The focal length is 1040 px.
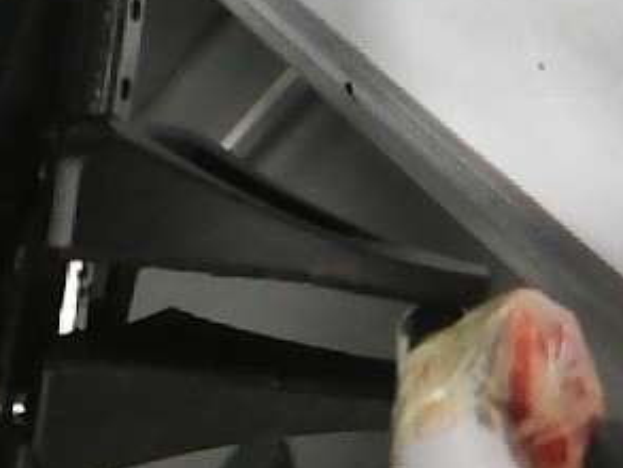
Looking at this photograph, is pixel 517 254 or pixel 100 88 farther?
pixel 517 254

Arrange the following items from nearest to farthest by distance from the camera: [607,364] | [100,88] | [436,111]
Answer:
[100,88]
[607,364]
[436,111]

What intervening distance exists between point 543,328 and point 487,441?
0.018m

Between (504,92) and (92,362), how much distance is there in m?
0.113

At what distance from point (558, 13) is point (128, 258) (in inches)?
4.01

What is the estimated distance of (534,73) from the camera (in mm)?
223

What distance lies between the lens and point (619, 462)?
96 mm

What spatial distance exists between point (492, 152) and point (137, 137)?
0.102 m

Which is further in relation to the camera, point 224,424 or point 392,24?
point 392,24

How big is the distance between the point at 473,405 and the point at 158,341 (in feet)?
0.247

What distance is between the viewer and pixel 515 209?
24.8cm

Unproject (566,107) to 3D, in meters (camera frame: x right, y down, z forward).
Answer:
(0.055, -0.027, 0.220)

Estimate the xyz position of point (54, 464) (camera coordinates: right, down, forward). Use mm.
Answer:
(-40, 36, 172)

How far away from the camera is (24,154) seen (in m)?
0.176

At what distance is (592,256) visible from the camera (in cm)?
23.3

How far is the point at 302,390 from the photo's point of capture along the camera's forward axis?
6.65 inches

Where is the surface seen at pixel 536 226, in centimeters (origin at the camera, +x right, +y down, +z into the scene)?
(5.4, -0.2, 24.4)

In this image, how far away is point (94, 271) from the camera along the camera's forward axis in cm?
18.5

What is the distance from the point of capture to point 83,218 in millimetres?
171

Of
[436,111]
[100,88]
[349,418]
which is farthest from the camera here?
[436,111]

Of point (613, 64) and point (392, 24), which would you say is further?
point (392, 24)

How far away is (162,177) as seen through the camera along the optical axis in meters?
0.169
